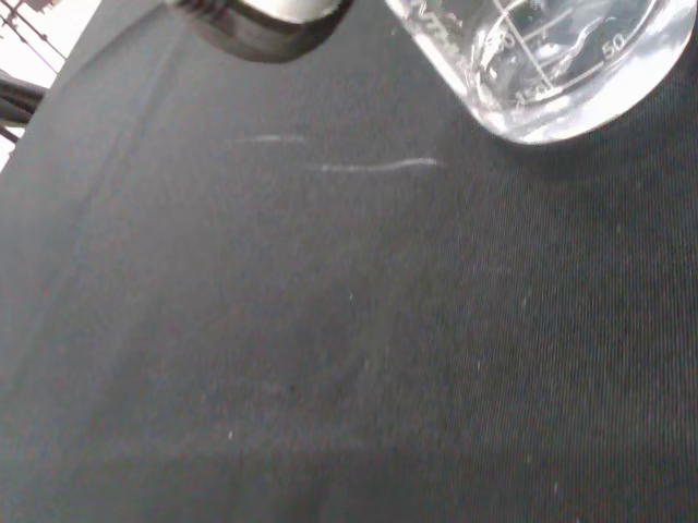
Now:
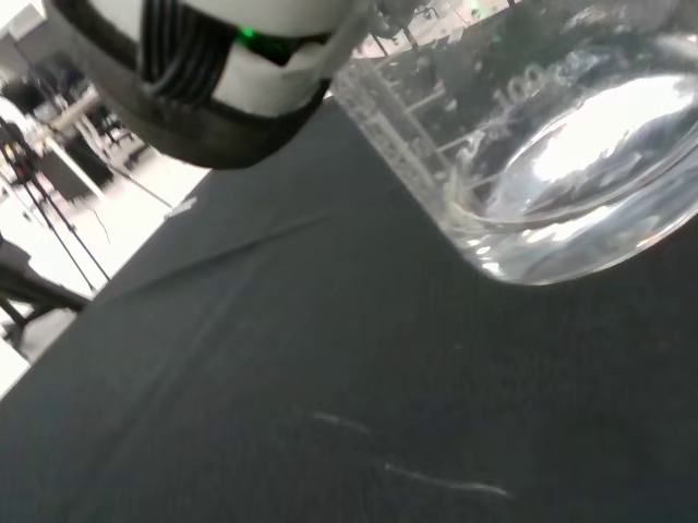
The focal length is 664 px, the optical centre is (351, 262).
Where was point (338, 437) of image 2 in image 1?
[279, 153]
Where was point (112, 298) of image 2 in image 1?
[67, 79]
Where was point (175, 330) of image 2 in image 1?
[125, 94]
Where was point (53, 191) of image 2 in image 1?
[22, 4]
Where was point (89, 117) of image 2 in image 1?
out of view
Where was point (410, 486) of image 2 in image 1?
[345, 179]
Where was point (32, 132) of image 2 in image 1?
out of view
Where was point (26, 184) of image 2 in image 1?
out of view
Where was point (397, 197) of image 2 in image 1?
out of view
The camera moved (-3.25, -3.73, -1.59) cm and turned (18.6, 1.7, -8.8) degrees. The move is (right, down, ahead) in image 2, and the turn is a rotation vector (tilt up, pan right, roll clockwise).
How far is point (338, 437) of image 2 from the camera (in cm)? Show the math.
Match in image 1: (279, 153)
Lens distortion: small
With the camera's turn undone = (279, 153) rotated by (-18.6, -1.7, 8.8) degrees = (260, 358)
Disparity in y = 358 - 437 = -79 px
Pixels from centre = 358 - 262 = 96 px
Depth = (focal length * move down - pixels from centre * move ahead) / disparity = (664 * (-3.73) - 96 * (-1.59)) / (-79) = (-2476.72 - (-152.64)) / (-79) = -2324.08 / (-79) = 29.4 cm
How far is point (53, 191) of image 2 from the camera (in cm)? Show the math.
Match in image 1: (22, 4)
Lens distortion: small
With the camera's turn undone = (22, 4) rotated by (-18.6, -1.7, 8.8) degrees = (49, 184)
Disparity in y = 184 - 191 = -7 px, too small to triangulate
Estimated depth: about 549.9 cm
